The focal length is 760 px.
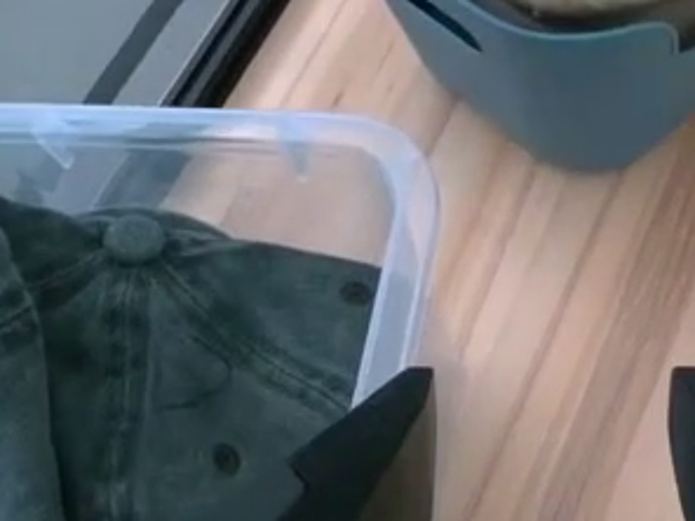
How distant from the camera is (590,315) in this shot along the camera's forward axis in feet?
1.063

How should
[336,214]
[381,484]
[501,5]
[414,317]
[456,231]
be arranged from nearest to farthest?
1. [381,484]
2. [414,317]
3. [336,214]
4. [501,5]
5. [456,231]

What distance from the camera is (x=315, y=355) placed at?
9.42 inches

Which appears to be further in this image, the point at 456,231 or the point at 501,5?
the point at 456,231

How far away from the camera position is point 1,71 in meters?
1.908

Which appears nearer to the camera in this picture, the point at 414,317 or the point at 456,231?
the point at 414,317

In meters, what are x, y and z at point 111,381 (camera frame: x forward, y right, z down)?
(0.227, -0.064, 0.034)

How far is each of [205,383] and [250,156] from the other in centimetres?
6.9

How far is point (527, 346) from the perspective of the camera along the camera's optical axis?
32.8cm

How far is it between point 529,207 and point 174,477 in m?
0.212

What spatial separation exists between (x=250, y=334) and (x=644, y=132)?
0.194 m

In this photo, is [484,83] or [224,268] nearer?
[224,268]

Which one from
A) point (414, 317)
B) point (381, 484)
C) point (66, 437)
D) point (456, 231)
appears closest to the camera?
point (381, 484)

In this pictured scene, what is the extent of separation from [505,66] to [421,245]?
0.122m

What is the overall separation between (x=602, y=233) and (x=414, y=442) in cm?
27.7

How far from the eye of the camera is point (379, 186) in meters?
0.218

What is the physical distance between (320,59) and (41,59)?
1631 mm

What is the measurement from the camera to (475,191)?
37.0 cm

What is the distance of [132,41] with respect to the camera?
1.827 metres

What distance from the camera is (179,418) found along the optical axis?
222 millimetres

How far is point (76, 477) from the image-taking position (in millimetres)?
210

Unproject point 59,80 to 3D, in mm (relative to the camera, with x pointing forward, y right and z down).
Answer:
(1837, -625, -399)

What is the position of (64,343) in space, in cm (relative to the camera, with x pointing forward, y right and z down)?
(23.3, -7.9, 2.4)
